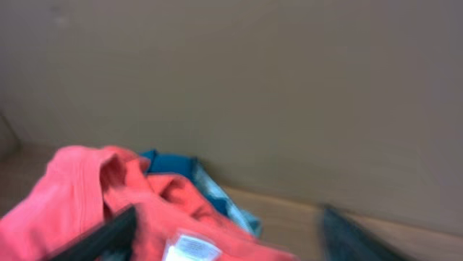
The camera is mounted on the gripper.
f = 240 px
1. In which lateral direction, left or right, does the red T-shirt at [79, 196] sit relative to the gripper?
[A] right
[B] left
B
2. How much more forward travel do the fingers need to be level with the red T-shirt at [79, 196]?
[A] 70 mm
[B] 32 mm
[C] 155 mm
A
